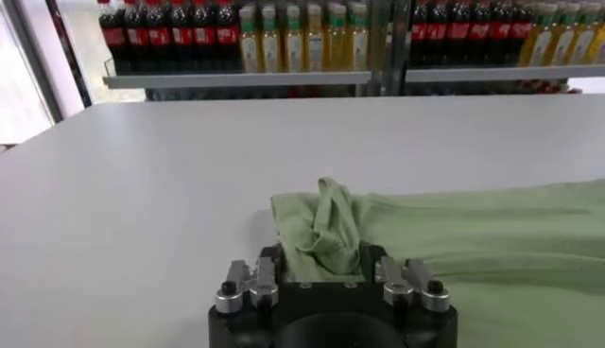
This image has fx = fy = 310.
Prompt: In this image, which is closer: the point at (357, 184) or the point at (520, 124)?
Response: The point at (357, 184)

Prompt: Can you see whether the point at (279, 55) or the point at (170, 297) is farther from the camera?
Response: The point at (279, 55)

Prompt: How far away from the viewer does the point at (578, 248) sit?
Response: 0.249 metres

